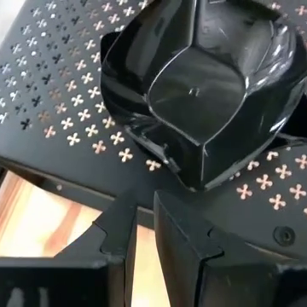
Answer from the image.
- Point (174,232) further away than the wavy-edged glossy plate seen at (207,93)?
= no
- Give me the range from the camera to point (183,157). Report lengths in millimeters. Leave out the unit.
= 131
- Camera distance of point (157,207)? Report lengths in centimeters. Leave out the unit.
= 9.8
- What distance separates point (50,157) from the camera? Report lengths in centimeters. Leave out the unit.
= 15.6
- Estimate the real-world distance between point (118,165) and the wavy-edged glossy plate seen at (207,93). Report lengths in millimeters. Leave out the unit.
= 60
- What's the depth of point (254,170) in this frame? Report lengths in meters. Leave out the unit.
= 0.146
